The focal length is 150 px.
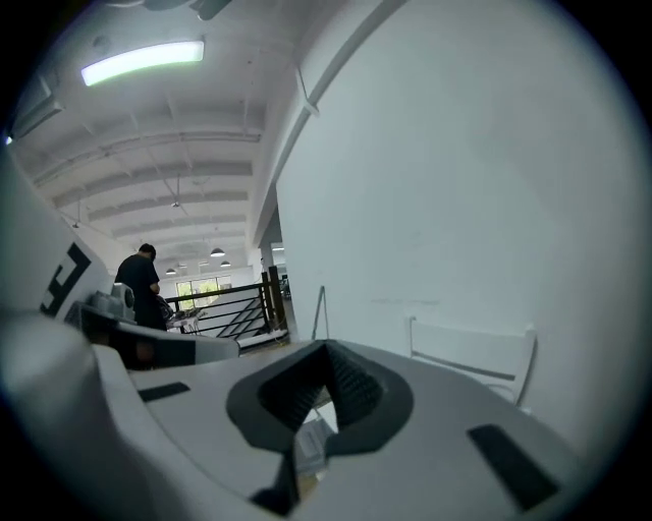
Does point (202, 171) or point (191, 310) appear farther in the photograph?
point (202, 171)

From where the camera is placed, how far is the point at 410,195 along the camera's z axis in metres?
0.40

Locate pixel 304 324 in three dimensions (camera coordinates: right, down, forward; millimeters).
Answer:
(-199, 527, 1244)

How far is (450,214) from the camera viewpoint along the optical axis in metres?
0.32

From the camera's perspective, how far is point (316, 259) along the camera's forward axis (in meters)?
0.94

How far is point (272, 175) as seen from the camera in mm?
1453

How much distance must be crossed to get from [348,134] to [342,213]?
363 mm

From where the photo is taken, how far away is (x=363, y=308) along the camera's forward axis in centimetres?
62.4

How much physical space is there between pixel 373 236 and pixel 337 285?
0.33 meters

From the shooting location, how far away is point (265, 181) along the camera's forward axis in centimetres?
177.2

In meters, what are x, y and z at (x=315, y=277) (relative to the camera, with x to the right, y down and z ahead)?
(-0.079, 0.099, 0.977)

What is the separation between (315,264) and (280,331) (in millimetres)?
1933

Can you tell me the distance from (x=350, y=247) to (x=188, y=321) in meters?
1.99

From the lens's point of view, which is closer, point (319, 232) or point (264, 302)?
point (319, 232)

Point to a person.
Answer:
(138,278)

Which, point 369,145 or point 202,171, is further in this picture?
point 202,171

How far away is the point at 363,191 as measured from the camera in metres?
0.56

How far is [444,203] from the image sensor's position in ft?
1.06
